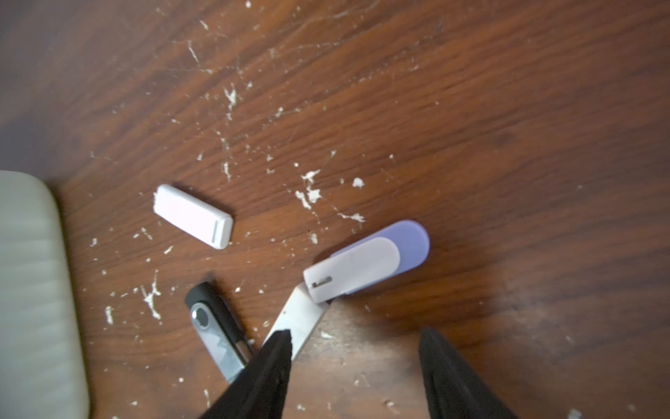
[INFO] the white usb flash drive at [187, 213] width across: 2 centimetres
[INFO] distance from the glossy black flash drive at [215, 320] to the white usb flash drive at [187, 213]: 6 centimetres
